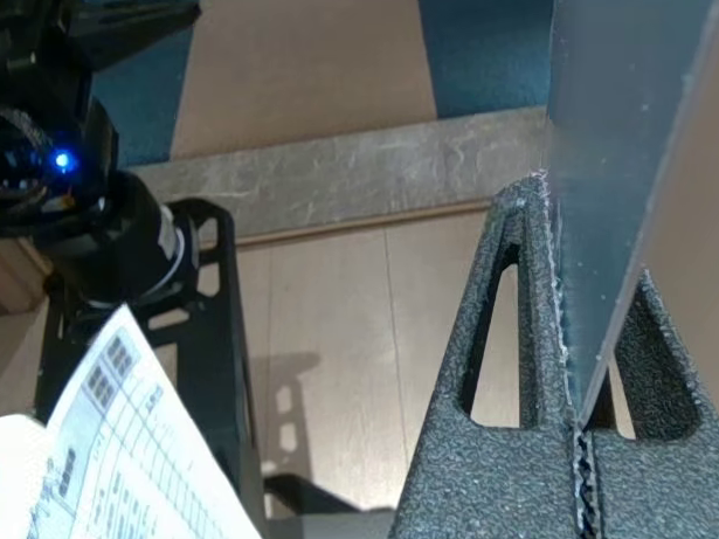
[request] the spot at pixel (441, 191) vs the spot at pixel (325, 420), which is further away
[reply] spot at pixel (441, 191)
[request] Camera-to-spot at pixel (327, 261) range (centimeters)? Roughly is fine.
[reply] 124
[request] Camera-to-spot at pixel (308, 192) range (centimeters)? Roughly is fine.
[reply] 132
